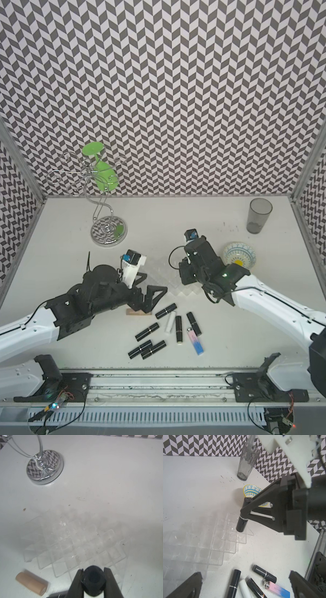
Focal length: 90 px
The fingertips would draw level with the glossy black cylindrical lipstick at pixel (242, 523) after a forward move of 114 mm.
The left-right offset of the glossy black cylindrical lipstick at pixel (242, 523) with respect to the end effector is 2 mm to the right.
